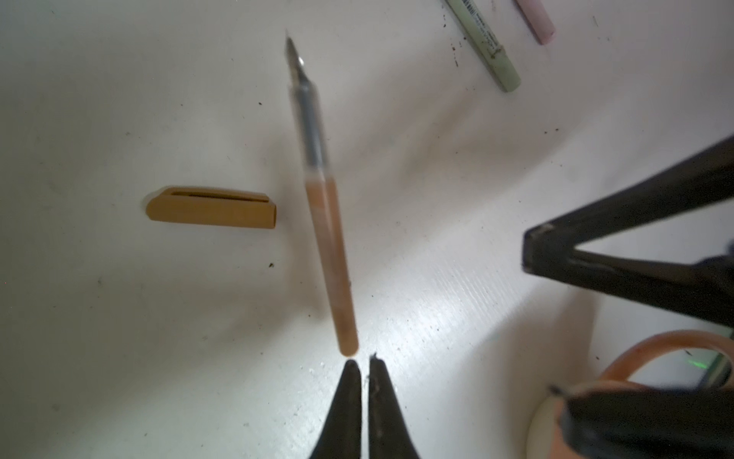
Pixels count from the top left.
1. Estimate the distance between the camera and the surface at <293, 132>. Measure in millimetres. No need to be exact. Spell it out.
one hundred forty-eight millimetres
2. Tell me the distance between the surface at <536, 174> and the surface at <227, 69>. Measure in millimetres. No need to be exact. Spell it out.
two hundred eleven millimetres
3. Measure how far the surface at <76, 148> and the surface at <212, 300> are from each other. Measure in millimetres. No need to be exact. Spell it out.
ninety-four millimetres
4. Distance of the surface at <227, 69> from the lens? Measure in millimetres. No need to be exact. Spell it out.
one hundred forty-two millimetres
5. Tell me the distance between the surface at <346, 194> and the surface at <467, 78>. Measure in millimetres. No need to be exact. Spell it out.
one hundred seventeen millimetres
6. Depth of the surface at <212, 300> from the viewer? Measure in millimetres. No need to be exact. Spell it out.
one hundred thirty-four millimetres
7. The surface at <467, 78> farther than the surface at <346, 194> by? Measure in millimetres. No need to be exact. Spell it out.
twenty-six millimetres
